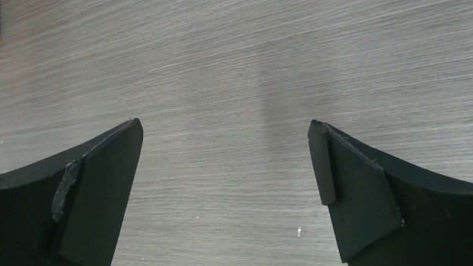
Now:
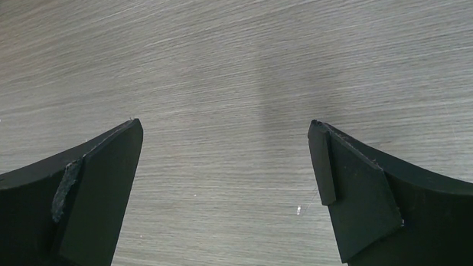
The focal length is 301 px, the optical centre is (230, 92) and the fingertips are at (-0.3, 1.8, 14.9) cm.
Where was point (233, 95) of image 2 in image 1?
[235, 119]
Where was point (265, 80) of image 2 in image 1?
[265, 106]
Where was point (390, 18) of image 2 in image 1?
[382, 48]
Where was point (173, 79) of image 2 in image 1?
[177, 103]
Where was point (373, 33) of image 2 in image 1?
[367, 62]
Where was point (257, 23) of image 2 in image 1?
[258, 51]
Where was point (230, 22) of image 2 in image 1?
[232, 50]
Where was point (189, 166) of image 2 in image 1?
[191, 188]
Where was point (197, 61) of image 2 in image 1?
[200, 86]
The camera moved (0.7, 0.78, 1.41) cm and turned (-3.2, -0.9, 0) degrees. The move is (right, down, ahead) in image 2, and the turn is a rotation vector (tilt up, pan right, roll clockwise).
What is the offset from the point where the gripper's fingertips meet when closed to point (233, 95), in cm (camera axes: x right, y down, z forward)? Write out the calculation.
Same point in image 1: (235, 119)
Lens distortion: small
Without the rotation = (235, 119) rotated by (3.2, 0.9, 0) degrees = (240, 102)
Parallax in x = 240 - 233 = 7 px, too small to triangulate
Depth ≈ 30.5 cm
Right of the camera = (x - centre x) · depth / focal length = (233 - 230) · 30.5 / 301 = 0.3 cm
Down from the camera = (y - centre y) · depth / focal length = (95 - 92) · 30.5 / 301 = 0.3 cm
Offset = (right, down, depth) - fingertips = (0.3, 0.3, 30.5) - (-0.3, 1.8, 14.9) = (0.6, -1.5, 15.6) cm
Is that point where the fingertips would close? no
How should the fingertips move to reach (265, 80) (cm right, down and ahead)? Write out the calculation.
Same point in image 1: (265, 106)
Lens distortion: small
Without the rotation = (265, 106) rotated by (3.2, 0.9, 0) degrees = (270, 89)
Parallax in y = 89 - 80 = 9 px, too small to triangulate
Depth ≈ 29.1 cm
Right of the camera = (x - centre x) · depth / focal length = (265 - 230) · 29.1 / 301 = 3.4 cm
Down from the camera = (y - centre y) · depth / focal length = (80 - 92) · 29.1 / 301 = -1.2 cm
Offset = (right, down, depth) - fingertips = (3.4, -1.2, 29.1) - (-0.3, 1.8, 14.9) = (3.7, -3.0, 14.2) cm
Is that point where the fingertips would close? no
